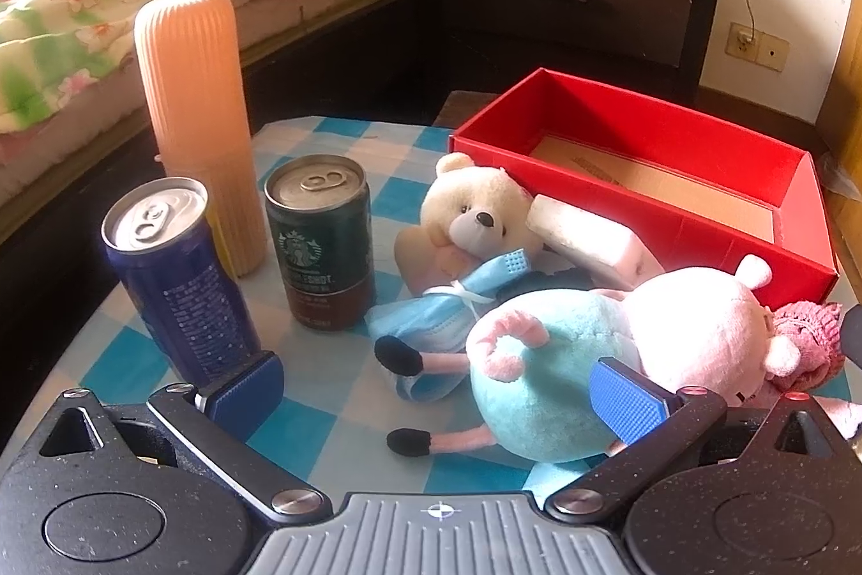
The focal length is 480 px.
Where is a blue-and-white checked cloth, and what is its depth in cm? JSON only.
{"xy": [332, 420], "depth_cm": 23.7}
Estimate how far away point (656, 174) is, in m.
0.42
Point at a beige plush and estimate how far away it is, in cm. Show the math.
Location: (474, 209)
Endpoints: (396, 237), (528, 193)
Size in pixels = sqrt((528 - 396)^2 + (237 - 193)^2) = 139 px
Physical size: about 8.8 cm
Depth = focal length * physical size / size in pixels = 480 * 8.8 / 139 = 30.4 cm
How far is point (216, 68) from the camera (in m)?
0.22
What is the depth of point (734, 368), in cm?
16.0
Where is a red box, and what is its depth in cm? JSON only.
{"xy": [688, 158], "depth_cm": 41.0}
